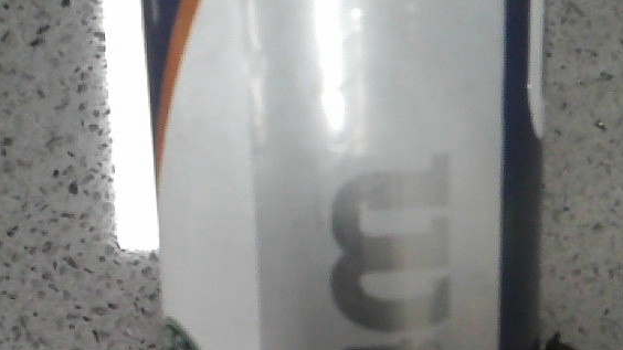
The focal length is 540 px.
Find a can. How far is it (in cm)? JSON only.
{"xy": [347, 141], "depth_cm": 7.4}
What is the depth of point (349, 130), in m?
0.074
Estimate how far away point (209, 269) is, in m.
0.081
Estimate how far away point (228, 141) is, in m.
0.076
